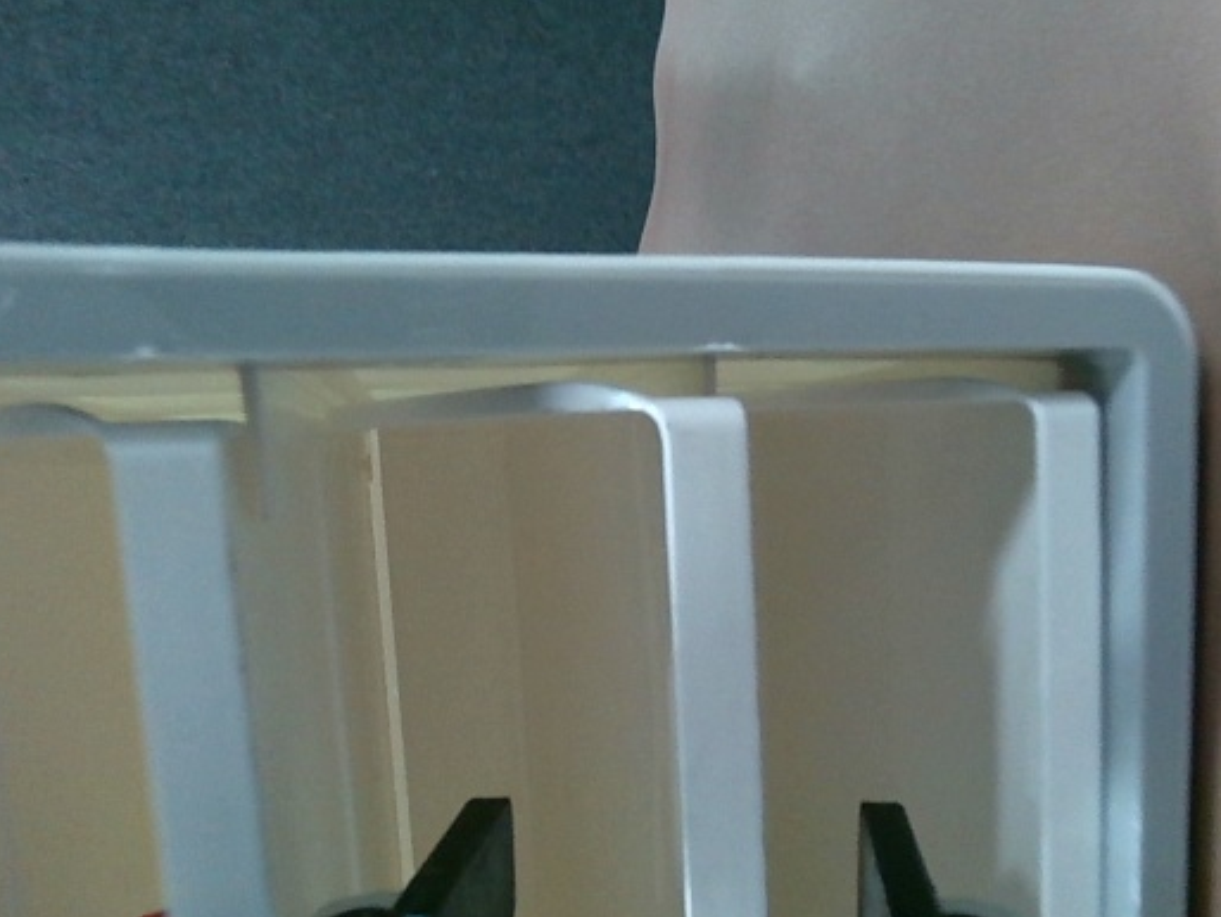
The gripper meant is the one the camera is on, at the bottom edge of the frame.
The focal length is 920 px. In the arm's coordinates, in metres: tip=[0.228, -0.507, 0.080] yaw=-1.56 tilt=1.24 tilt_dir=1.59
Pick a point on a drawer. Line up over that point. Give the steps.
Drawer: pixel (685, 663)
Spot straight below the gripper: (681, 876)
Gap right in the picture ≈ 0.032 m
Gap up in the picture ≈ 0.047 m
Picture right, in the arm's axes = (cos(yaw), sin(yaw)) = (cos(-1.56), sin(-1.56)) = (0.011, -1.000)
Picture up, in the arm's axes = (-sin(yaw), cos(yaw)) = (1.000, 0.011)
Move = gap right × picture right + gap up × picture up = 0.032 × (0.011, -1.000) + 0.047 × (1.000, 0.011) = (0.047, -0.031) m
Goal = tip + move = (0.228, -0.507) + (0.047, -0.031) = (0.275, -0.538) m
Length of the move = √(0.047² + (-0.031)²) = 0.056 m
Lined up before moving (within 0.02 m)? 0.056 ≥ 0.02, so no
